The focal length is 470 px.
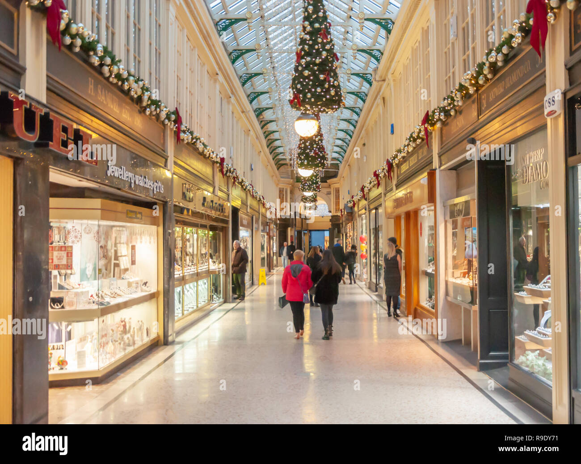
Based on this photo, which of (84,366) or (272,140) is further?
(272,140)

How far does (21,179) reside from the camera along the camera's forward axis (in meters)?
3.33

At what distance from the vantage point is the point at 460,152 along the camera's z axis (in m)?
6.30

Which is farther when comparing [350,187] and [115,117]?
[350,187]

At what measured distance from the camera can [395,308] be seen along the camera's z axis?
32.0 feet

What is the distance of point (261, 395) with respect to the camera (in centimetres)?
461

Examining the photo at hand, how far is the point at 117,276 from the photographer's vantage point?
584 centimetres

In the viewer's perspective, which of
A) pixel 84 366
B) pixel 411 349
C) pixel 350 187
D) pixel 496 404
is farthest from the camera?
pixel 350 187

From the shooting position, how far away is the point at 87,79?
4500mm

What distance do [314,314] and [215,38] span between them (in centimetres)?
642

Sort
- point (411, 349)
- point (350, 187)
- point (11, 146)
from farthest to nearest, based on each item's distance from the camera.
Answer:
point (350, 187) → point (411, 349) → point (11, 146)

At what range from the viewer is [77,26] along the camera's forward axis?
3.89 metres

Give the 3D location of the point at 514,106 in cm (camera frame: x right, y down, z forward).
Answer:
(216, -121, 452)

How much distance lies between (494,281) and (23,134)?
495 centimetres

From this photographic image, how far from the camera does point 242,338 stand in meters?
7.58

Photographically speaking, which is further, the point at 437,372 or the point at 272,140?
the point at 272,140

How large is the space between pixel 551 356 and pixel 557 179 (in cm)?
155

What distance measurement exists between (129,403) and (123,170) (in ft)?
8.34

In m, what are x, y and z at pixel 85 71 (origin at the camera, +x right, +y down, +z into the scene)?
(-1.95, -1.52, 4.44)

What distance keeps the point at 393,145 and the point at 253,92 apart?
639 centimetres

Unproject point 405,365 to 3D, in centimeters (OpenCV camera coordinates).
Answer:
(143, 166, 581)

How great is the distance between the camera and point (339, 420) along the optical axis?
3.92 metres

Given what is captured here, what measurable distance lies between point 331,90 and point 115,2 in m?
3.25
